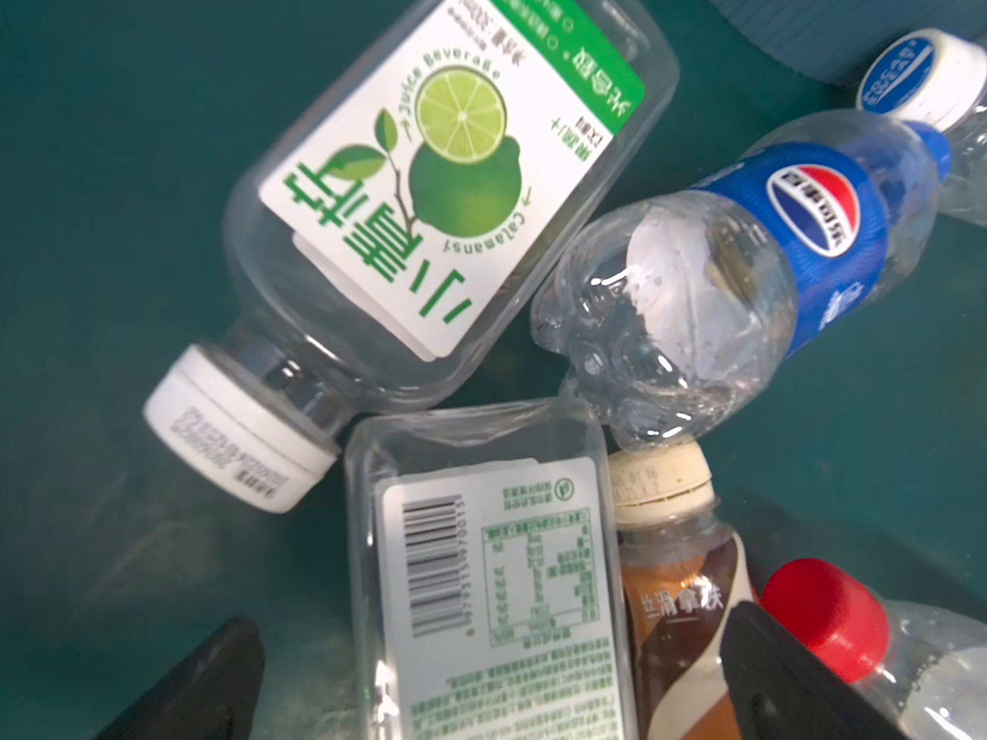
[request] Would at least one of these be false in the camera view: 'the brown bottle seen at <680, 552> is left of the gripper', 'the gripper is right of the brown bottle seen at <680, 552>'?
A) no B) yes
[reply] B)
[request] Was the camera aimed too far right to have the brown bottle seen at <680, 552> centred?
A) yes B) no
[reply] B)
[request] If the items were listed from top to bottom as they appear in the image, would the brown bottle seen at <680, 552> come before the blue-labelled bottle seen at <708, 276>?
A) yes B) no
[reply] B)
